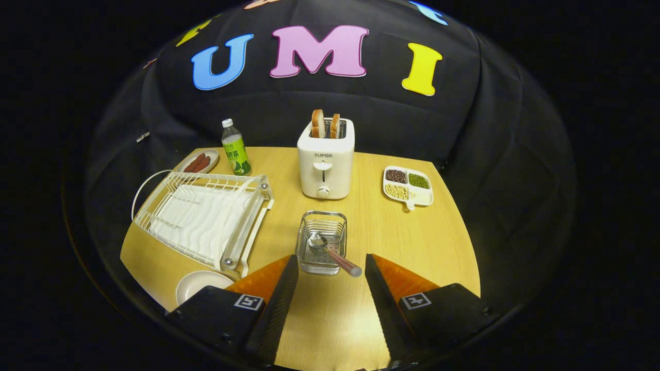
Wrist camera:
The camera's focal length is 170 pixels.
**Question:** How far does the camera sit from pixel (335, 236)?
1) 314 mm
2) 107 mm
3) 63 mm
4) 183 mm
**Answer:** 1) 314 mm

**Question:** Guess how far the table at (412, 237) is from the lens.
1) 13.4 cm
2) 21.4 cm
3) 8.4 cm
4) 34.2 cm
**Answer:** 4) 34.2 cm

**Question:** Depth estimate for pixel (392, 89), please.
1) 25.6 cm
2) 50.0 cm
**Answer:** 2) 50.0 cm

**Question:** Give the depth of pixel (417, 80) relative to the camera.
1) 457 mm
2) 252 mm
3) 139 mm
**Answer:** 1) 457 mm

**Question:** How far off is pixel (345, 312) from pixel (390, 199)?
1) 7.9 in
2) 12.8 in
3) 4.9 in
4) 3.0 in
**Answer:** 2) 12.8 in

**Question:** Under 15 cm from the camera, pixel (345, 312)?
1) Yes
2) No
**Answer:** 2) No

